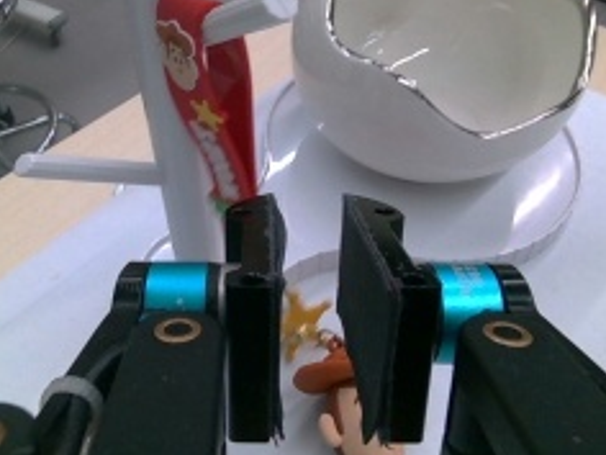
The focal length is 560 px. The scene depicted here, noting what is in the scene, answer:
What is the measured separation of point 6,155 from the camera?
1.110m

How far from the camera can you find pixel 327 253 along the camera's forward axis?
10.12 inches

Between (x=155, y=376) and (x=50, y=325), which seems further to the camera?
(x=50, y=325)

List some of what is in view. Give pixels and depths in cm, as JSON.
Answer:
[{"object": "cracked-egg bowl", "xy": [442, 50], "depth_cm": 30.2}, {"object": "red strap", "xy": [211, 104], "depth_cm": 14.0}, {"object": "white pegged stand", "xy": [168, 104], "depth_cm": 15.5}]

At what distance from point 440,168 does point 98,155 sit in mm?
198

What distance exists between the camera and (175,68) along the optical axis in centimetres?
13.9

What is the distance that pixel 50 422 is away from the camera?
0.060 metres

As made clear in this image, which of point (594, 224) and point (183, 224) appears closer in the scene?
point (183, 224)

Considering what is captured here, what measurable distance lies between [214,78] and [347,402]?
124 mm

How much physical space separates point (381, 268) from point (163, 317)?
0.111 feet

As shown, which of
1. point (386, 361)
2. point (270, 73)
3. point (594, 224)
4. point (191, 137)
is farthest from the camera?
point (270, 73)

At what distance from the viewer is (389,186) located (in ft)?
0.933

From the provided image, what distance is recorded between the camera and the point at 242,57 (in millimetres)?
136

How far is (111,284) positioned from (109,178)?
99mm

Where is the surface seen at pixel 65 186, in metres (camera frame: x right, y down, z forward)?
(-0.135, -0.023, 0.306)

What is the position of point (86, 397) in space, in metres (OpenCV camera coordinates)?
(-0.026, 0.020, 0.065)

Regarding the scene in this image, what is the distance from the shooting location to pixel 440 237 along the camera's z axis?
265mm

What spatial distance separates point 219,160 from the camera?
0.157 metres
